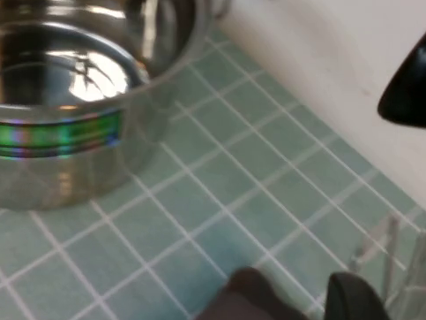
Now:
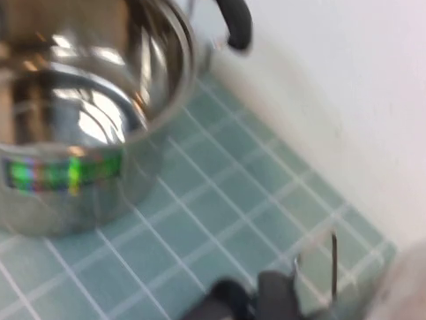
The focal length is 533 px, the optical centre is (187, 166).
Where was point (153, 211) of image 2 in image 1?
[156, 180]
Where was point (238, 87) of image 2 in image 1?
[253, 44]
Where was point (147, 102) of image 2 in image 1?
[151, 59]
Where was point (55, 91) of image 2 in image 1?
[47, 50]
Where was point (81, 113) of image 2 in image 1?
[76, 74]
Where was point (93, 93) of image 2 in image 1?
[90, 52]
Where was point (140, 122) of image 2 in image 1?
[142, 81]
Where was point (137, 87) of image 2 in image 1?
[139, 43]
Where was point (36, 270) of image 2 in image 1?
[23, 246]
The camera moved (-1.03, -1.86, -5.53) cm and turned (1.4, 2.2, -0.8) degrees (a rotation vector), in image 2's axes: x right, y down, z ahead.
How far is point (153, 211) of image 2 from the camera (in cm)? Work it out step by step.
Match in image 1: (156, 180)
Lens distortion: small
Corrected for the turn = (156, 180) rotated by (-1.4, -2.2, 0.8) degrees = (135, 193)
Disparity in x = 135 - 153 = -18 px
Pixels from centre = 135 - 187 = -52 px
Depth = (focal length * move right - pixels from centre * move ahead) / disparity = (533 * (-1.03) - (-52) * (-5.53)) / (-18) = (-548.99 - 287.56) / (-18) = -836.55 / (-18) = 46.5 cm
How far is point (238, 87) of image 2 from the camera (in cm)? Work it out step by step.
Match in image 1: (253, 44)
Lens distortion: small
Corrected for the turn = (253, 44) rotated by (-1.4, -2.2, 0.8) degrees = (234, 59)
Disparity in y = 59 - 87 = -28 px
Pixels from centre = 59 - 166 = -107 px
Depth = (focal length * move down - pixels from centre * move ahead) / disparity = (533 * (-1.86) - (-107) * (-5.53)) / (-28) = (-991.38 - 591.71) / (-28) = -1583.09 / (-28) = 56.5 cm
